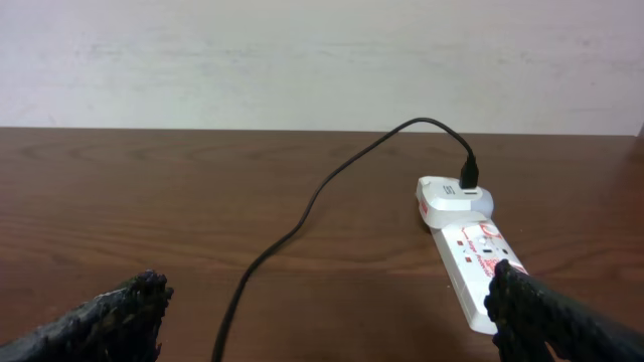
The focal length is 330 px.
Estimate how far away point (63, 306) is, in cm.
29.1
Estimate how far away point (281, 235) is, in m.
0.366
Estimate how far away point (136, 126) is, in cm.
63.4
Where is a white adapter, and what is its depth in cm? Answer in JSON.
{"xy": [455, 209], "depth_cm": 32.9}
